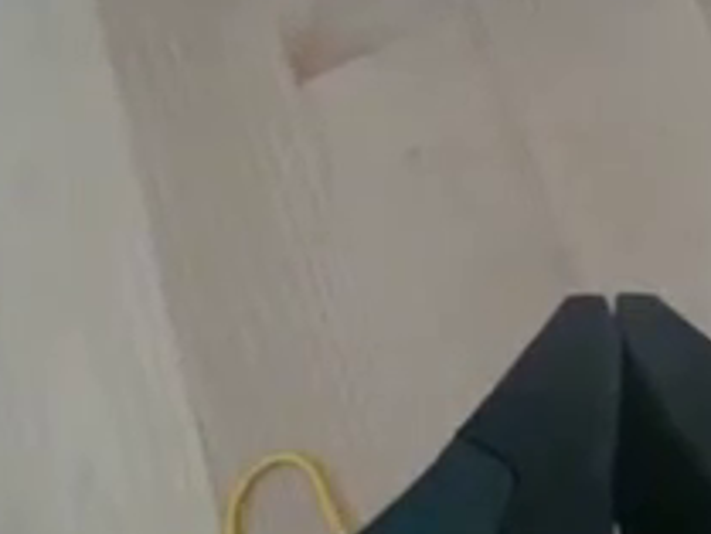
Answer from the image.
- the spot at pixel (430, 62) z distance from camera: 25.6 centimetres
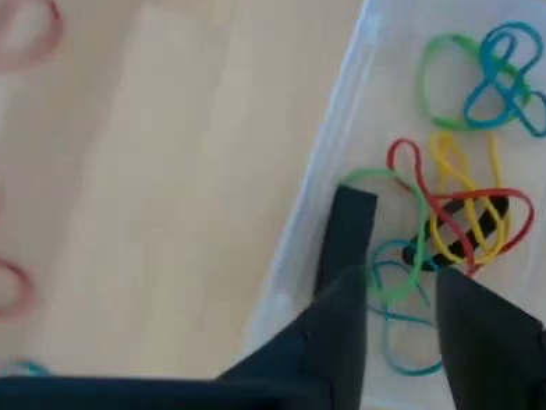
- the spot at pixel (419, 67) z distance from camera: 23.6 centimetres
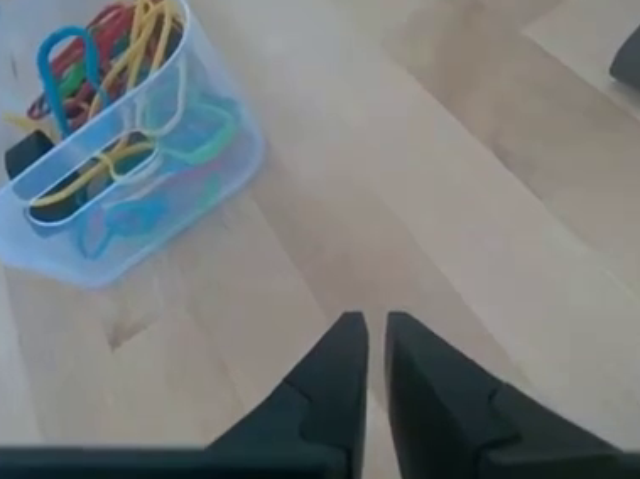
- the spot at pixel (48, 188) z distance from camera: 20.7 centimetres
